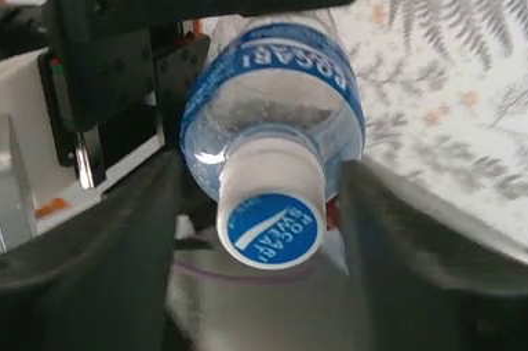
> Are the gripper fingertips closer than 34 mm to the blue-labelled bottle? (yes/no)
Yes
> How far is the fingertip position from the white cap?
The gap is 13 mm.
